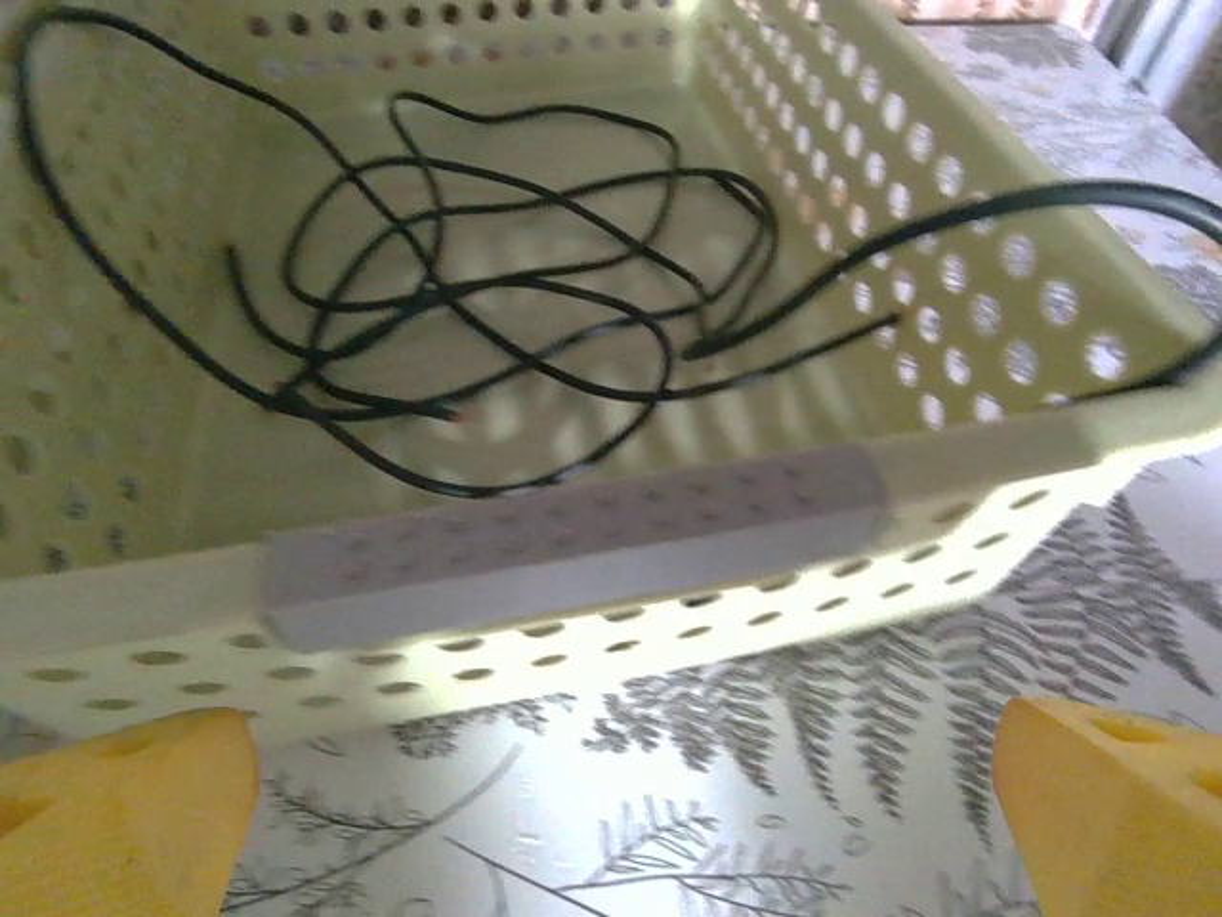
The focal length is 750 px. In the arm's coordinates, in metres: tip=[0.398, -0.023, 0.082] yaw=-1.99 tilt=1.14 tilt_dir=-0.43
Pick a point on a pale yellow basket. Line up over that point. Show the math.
Pale yellow basket: at (243, 568)
Where the gripper would land: (621, 862)
Error right in the picture ≈ -0.051 m
Error up in the picture ≈ 0.020 m
Picture right, in the arm's axes = (cos(yaw), sin(yaw)) = (cos(-1.99), sin(-1.99)) = (-0.407, -0.913)
Picture up, in the arm's axes = (-sin(yaw), cos(yaw)) = (0.913, -0.407)
Move = error right × picture right + error up × picture up = -0.051 × (-0.407, -0.913) + 0.020 × (0.913, -0.407) = (0.039, 0.038) m
Goal = tip + move = (0.398, -0.023) + (0.039, 0.038) = (0.437, 0.015) m
Distance to move = √(0.039² + 0.038²) = 0.054 m
Lined up already (within 0.02 m)? 0.054 ≥ 0.02, so no
